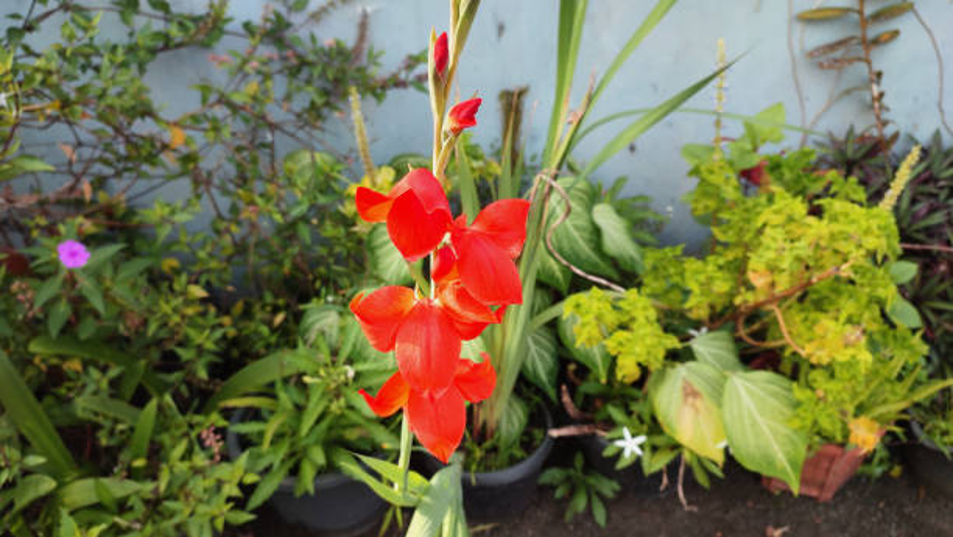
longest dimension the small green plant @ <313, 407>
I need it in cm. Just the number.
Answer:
34.4
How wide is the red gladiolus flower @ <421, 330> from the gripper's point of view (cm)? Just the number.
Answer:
9.5
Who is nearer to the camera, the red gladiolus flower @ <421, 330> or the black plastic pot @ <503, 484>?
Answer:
red gladiolus flower
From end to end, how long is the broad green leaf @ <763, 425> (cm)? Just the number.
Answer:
20.6
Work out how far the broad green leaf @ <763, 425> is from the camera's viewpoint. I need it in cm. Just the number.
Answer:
102.7
